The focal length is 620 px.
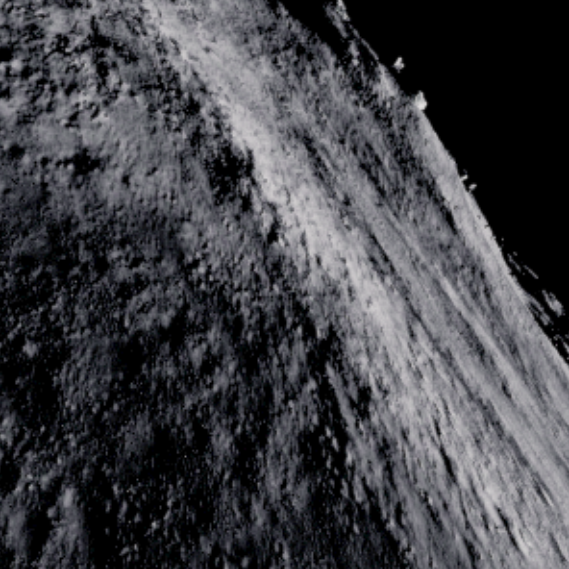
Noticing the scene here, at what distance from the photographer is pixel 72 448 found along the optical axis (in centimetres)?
959

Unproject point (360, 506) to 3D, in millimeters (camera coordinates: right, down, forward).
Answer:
(1597, 4986, 15101)

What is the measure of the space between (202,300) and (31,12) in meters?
10.4

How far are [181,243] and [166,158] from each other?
4.01 m

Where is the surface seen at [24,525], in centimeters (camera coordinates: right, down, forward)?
(-358, 326, 828)

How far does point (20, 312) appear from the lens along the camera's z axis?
33.7ft

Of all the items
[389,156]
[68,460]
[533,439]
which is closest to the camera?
[68,460]

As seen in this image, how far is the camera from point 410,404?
22.6 m

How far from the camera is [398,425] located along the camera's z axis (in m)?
20.2

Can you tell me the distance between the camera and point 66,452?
31.0ft

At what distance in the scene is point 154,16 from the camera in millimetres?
30663

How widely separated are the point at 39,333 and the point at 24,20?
10.9 metres

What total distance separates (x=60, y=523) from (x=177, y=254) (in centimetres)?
798

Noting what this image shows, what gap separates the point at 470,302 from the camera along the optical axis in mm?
64414

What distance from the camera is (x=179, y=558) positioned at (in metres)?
10.1

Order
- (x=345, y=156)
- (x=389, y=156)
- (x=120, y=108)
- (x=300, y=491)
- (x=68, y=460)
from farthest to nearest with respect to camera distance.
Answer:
(x=389, y=156) → (x=345, y=156) → (x=120, y=108) → (x=300, y=491) → (x=68, y=460)

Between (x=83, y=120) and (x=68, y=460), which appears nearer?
(x=68, y=460)

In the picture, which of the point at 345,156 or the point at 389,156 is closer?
the point at 345,156

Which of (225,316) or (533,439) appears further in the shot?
(533,439)

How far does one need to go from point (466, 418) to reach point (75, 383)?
22.4 metres

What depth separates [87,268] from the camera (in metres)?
12.3

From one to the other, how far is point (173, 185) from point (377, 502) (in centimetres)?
999

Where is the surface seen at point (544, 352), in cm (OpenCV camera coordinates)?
(3133, 781, 8324)
